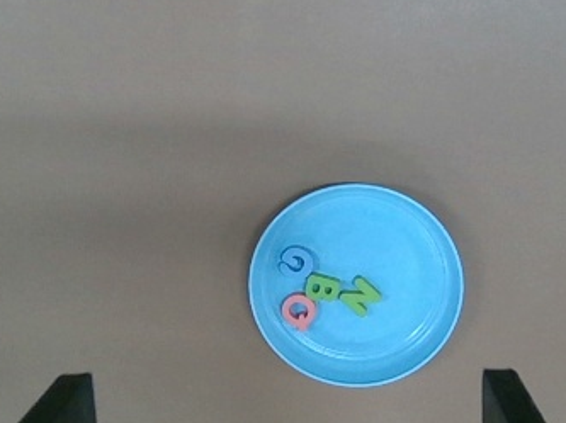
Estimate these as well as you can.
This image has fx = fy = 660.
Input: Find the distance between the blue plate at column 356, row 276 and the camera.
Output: 62.4 cm
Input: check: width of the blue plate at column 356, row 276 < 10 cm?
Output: No
